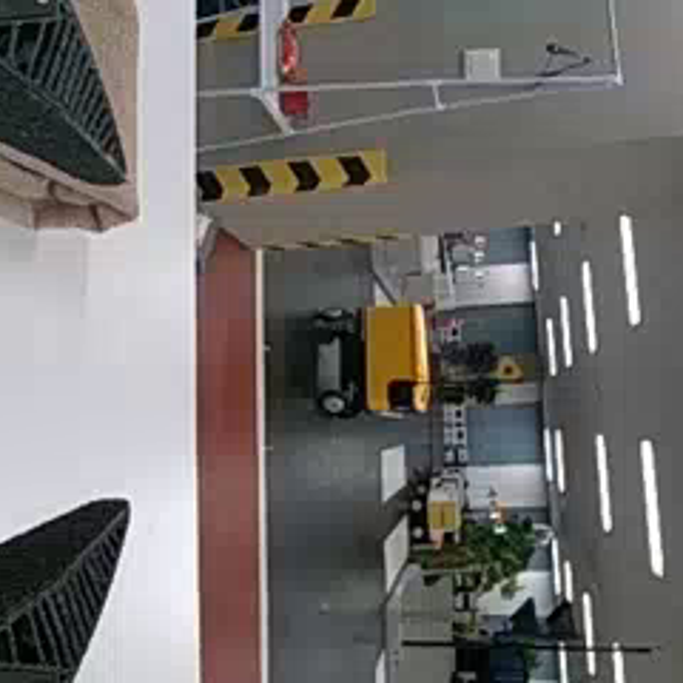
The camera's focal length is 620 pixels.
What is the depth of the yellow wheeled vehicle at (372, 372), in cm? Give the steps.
Real size: about 71.7 cm
Endpoints: (368, 308), (375, 410)
Apparent size = sqrt((375 - 368)^2 + (410 - 308)^2) = 102 px
Distance = focal length * real size / apparent size = 620 * 71.7 / 102 = 435.8 cm
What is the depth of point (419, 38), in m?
2.28
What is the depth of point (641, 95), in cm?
208.7
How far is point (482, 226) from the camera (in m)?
2.88
